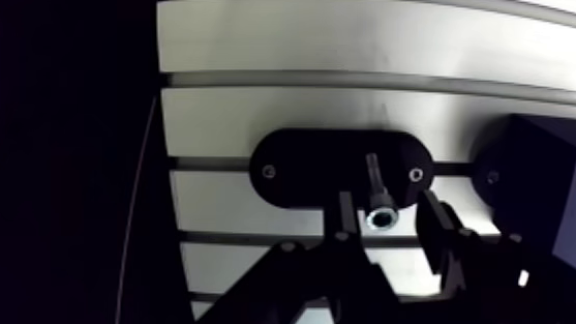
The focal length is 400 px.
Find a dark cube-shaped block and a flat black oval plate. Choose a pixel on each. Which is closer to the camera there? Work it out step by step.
Dark cube-shaped block: pixel (569, 204), depth ≈ 16.1 cm
Flat black oval plate: pixel (305, 170), depth ≈ 21.6 cm
Depths: 16.1 < 21.6
Closer to the camera: dark cube-shaped block
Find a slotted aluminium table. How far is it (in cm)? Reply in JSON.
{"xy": [347, 45], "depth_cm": 20.5}
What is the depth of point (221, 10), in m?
0.20
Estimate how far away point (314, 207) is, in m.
0.22
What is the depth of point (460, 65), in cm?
20.8
